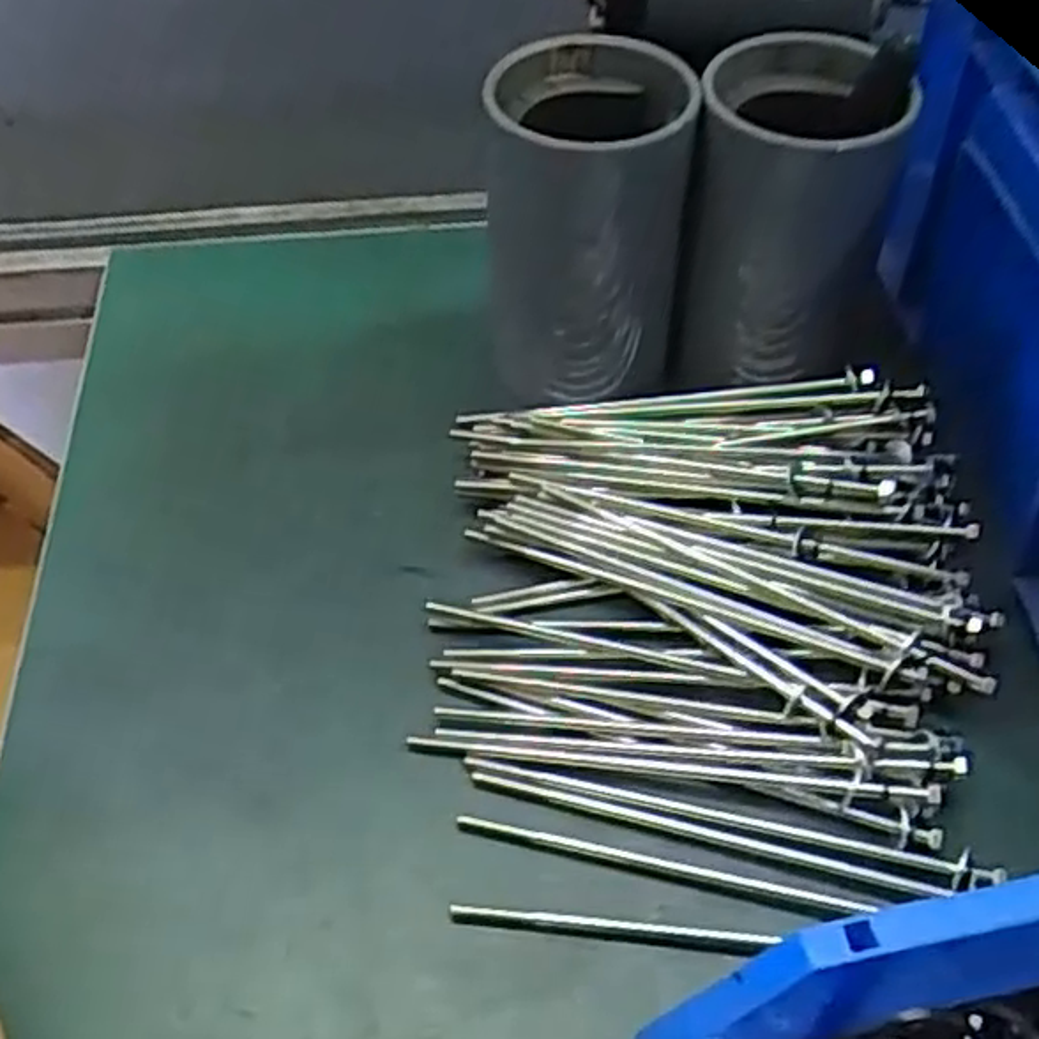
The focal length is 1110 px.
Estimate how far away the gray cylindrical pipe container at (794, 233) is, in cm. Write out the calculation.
Edges: (817, 31), (776, 382)
Actual size ≈ 13.7 cm
Apparent size = √((817 − 776)² + (382 − 31)²) = 353 px
Depth = focal length × actual size ÷ apparent size = 1110 × 13.7 ÷ 353 = 43.1 cm
